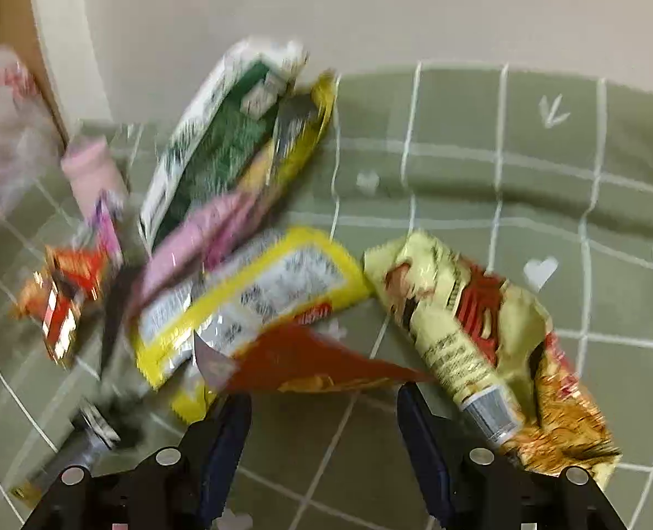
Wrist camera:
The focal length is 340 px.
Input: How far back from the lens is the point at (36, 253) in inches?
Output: Seen from the camera, the point at (36, 253) lies at a depth of 9 inches.
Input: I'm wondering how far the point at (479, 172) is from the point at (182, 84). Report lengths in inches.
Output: A straight line from the point at (182, 84) to the point at (479, 172) would be 10 inches long.
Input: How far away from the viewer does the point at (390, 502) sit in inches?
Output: Measured from the camera, the point at (390, 502) is 4 inches away.
